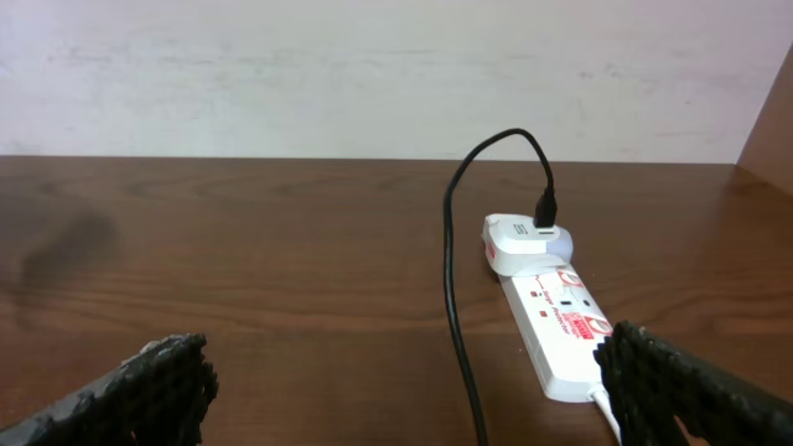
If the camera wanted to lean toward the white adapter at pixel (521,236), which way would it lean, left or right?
right

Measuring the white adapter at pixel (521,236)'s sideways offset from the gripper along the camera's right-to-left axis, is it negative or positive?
negative

